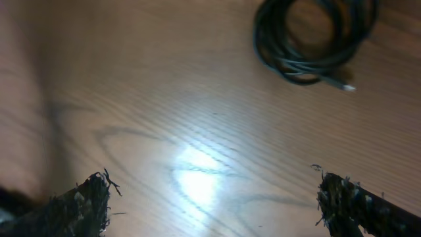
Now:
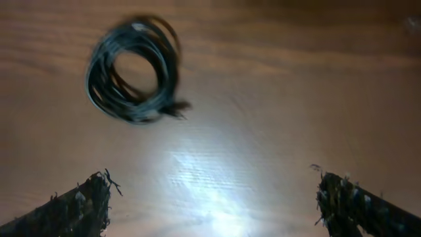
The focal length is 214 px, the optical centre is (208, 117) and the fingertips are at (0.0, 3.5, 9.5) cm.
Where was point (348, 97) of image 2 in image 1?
out of view
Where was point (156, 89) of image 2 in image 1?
[326, 51]
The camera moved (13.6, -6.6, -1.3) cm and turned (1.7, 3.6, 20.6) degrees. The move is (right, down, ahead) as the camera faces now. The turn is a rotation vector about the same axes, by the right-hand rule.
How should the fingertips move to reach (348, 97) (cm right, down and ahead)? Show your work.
Match in image 1: out of view, so can't triangulate
Estimated depth ≈ 22.1 cm
Right of the camera ≈ 14.6 cm
Down from the camera ≈ -2.0 cm
From the fingertips = (right, down, depth) − fingertips = (14.6, -2.0, 22.1) − (0.0, 3.5, 9.5) = (14.6, -5.5, 12.6) cm
Is that point where the fingertips would close? no
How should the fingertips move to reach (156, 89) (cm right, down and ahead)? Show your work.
Match in image 1: (326, 51)
Lens distortion: small
Corrected for the turn = (326, 51) rotated by (-1.7, -3.6, -20.6) degrees = (280, 26)
Parallax in x = 280 − 156 = 124 px
Pixels from centre = 280 − 208 = 72 px
Depth = (focal length × move right − pixels from centre × move ahead) / parallax = (214 × 13.6 − 72 × (-1.3)) / 124 = (2910.4 − (-93.6)) / 124 = 3004 / 124 = 24.2 cm
Right of the camera = (x − centre x) × depth / focal length = (156 − 208) × 24.2 / 214 = -5.9 cm
Down from the camera = (y − centre y) × depth / focal length = (89 − 117) × 24.2 / 214 = -3.2 cm
From the fingertips = (right, down, depth) − fingertips = (-5.9, -3.2, 24.2) − (0.0, 3.5, 9.5) = (-5.9, -6.7, 14.7) cm
Is that point where the fingertips would close? no
